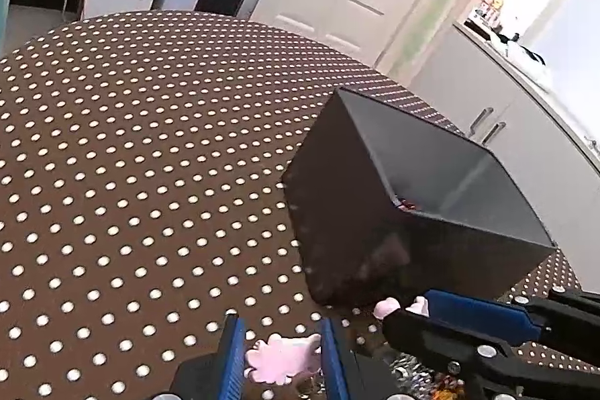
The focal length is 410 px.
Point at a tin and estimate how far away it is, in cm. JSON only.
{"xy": [350, 200], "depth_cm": 18.1}
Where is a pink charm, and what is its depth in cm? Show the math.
Pixel: (284, 361)
Opposite edges: (282, 336), (284, 384)
Apparent span = sqrt((284 - 282)**2 + (384 - 336)**2) = 48 px
Real span ~ 1.6 cm
Distance from the camera = focal length * real span / apparent span = 410 * 1.6 / 48 = 13.7 cm
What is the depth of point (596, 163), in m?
0.790
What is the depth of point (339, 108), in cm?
20.0
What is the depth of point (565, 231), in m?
0.860
